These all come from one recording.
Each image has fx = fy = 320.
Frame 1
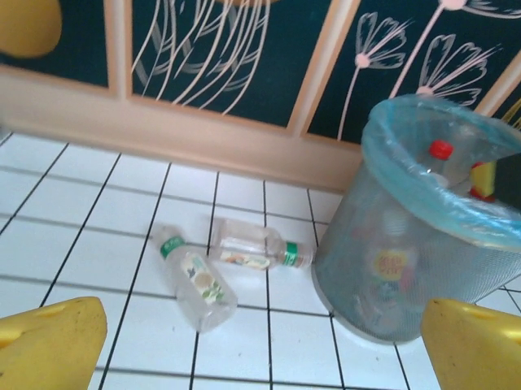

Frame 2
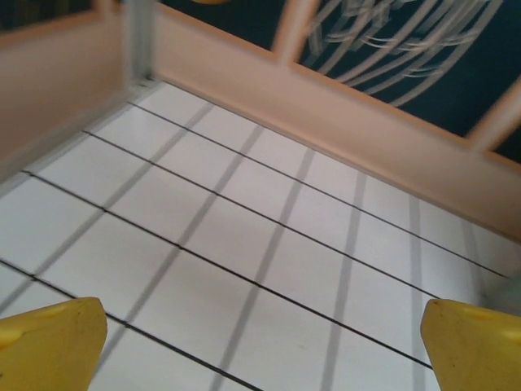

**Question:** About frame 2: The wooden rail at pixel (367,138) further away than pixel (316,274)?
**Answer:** yes

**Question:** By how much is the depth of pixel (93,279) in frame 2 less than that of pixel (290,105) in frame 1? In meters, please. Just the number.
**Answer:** 0.308

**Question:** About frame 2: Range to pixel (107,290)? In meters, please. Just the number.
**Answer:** 0.315

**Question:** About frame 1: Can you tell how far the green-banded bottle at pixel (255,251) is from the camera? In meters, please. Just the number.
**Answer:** 0.495

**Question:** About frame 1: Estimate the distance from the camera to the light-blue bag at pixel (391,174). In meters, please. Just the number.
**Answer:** 0.325

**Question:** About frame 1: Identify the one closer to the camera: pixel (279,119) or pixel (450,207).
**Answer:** pixel (450,207)

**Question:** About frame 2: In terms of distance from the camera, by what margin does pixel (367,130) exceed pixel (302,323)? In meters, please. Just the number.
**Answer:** 0.219

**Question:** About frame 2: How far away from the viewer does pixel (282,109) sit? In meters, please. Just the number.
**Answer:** 0.597

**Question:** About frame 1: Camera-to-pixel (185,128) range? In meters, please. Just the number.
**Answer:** 0.658

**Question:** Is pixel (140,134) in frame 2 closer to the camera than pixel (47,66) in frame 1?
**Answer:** yes

